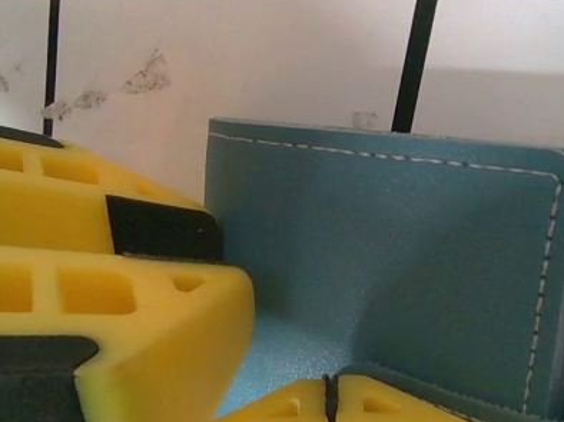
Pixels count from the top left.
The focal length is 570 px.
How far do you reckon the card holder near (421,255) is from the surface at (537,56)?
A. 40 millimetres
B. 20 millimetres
A.
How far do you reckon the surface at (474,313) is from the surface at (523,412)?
17 millimetres
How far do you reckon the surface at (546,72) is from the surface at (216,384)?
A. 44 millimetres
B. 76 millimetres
B.
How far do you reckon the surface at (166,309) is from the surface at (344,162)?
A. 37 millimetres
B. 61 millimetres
A.
